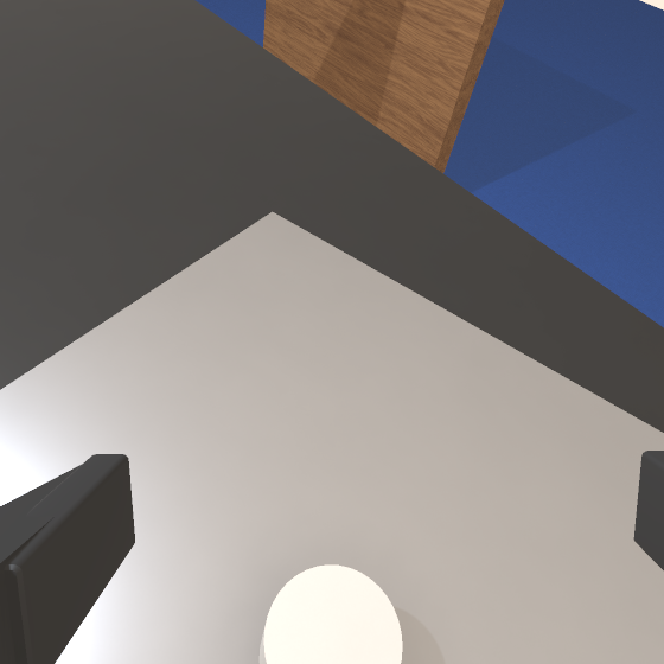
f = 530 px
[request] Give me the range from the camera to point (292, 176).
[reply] 0.455 m
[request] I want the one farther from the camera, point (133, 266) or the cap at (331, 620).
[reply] point (133, 266)
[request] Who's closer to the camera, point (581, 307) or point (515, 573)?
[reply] point (515, 573)
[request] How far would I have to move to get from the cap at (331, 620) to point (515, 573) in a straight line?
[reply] 0.103 m
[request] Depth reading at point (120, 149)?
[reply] 0.440 m
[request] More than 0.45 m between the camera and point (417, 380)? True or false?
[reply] false
